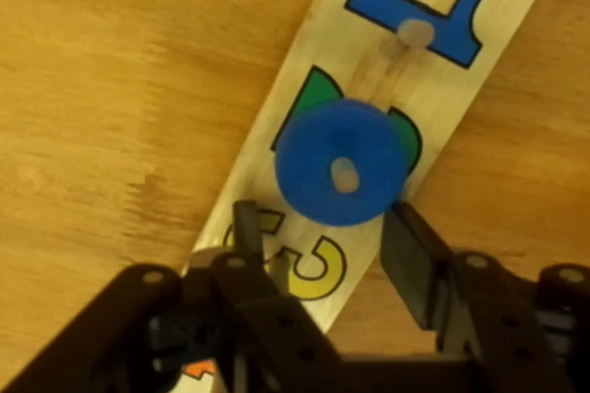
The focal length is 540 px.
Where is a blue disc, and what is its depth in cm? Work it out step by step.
Pixel: (343, 129)
Edge pixels: (278, 185), (400, 144)
Size in the image = sqrt((400 - 278)^2 + (185 - 144)^2) = 129 px
Physical size ≈ 3.7 cm
Distance from the camera = focal length * physical size / size in the image = 540 * 3.7 / 129 = 15.5 cm
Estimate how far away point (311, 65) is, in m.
0.164
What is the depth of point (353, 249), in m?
0.180
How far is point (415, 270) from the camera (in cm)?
15.2
